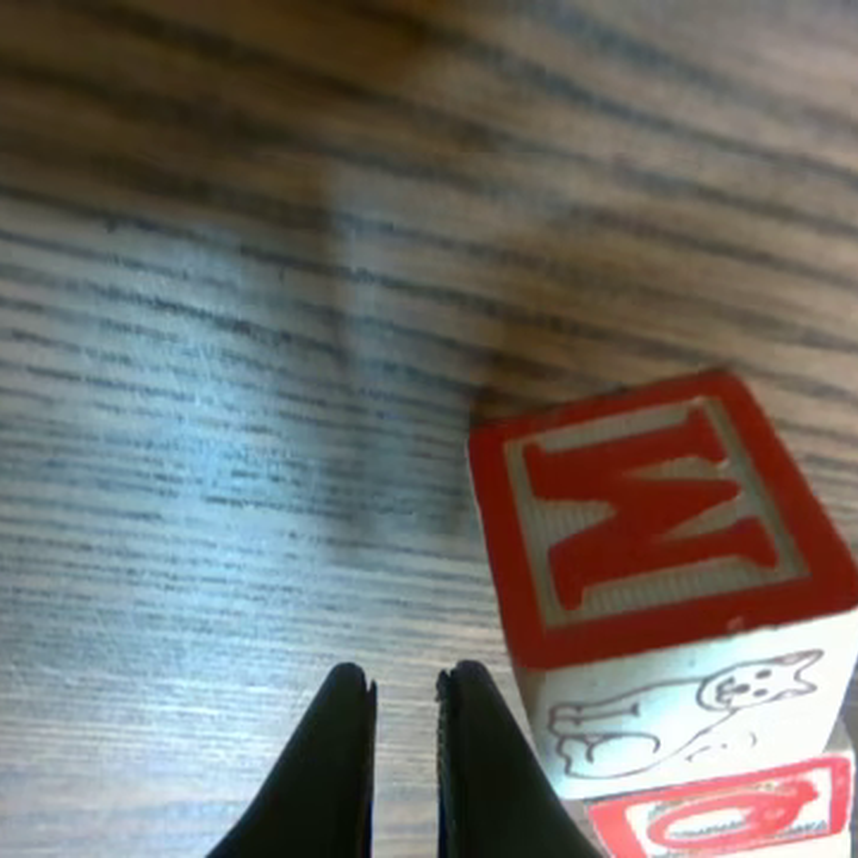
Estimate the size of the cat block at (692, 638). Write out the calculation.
True span ≈ 4.0 cm
Opposite edges: (634, 391), (725, 774)
Span in pixels = sqrt((725 - 634)^2 + (774 - 391)^2) = 394 px
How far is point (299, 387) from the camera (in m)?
0.08
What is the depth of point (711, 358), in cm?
8.1
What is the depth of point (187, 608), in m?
0.11
